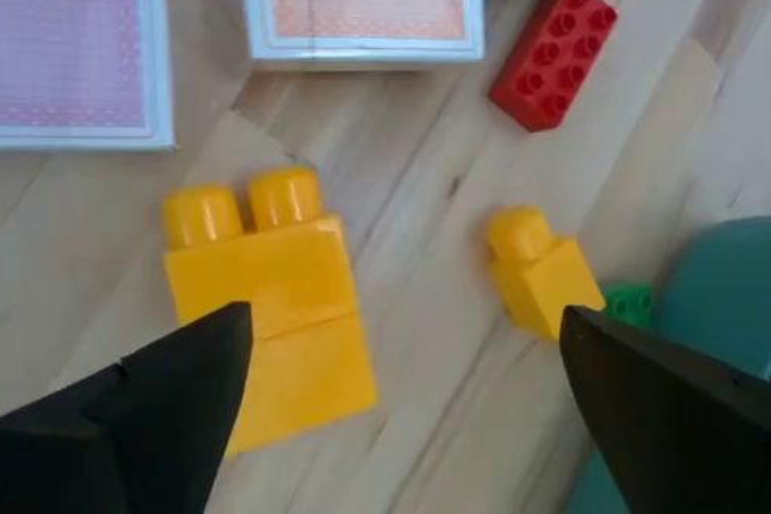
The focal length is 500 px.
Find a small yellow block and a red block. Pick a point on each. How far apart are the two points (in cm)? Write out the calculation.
Small yellow block: pixel (544, 273), depth ≈ 21.6 cm
Red block: pixel (557, 51), depth ≈ 22.3 cm
Offset across the image ≈ 9.9 cm
Depth offset = 22.3 - 21.6 = 0.7 cm
Total distance = √(offset across the image² + depth offset²) = √(9.9² + 0.7²) = 9.9 cm
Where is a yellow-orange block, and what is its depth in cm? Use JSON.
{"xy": [272, 306], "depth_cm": 17.8}
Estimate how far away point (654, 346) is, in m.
0.08
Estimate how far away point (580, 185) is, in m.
0.26
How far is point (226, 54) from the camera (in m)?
0.20
